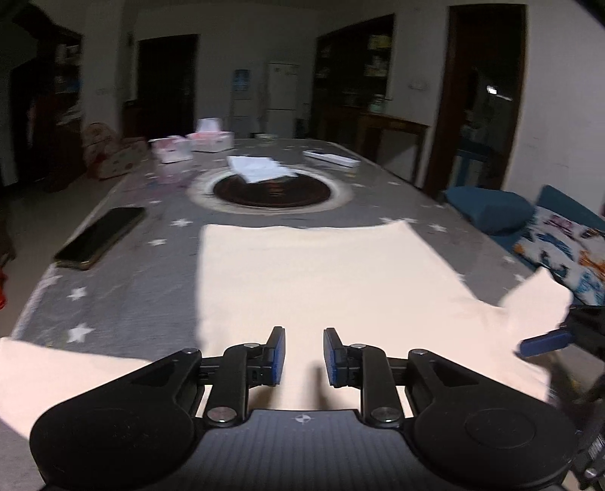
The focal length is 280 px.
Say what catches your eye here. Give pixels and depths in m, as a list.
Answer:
- cream shirt [321,272]: 0.288 m

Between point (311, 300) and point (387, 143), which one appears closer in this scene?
point (311, 300)

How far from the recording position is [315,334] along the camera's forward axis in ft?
0.714

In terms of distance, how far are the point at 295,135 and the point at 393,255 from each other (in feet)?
15.160

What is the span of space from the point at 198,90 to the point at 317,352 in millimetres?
4971

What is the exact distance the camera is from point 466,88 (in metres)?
1.915

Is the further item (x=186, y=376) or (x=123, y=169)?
(x=123, y=169)

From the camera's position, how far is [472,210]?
1108mm

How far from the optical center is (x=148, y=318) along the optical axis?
0.219 metres

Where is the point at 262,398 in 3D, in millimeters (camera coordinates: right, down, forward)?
(-27, 86, 168)

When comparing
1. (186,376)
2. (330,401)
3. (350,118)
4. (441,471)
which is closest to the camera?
(441,471)

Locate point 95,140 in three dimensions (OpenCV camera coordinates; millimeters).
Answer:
(-2908, -1754, 2815)

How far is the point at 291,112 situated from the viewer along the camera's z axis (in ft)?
13.584

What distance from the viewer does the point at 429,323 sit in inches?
9.28

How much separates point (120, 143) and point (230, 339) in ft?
13.242

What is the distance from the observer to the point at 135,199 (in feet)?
1.450

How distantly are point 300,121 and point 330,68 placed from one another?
1.078m

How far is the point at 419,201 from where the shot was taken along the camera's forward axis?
547mm
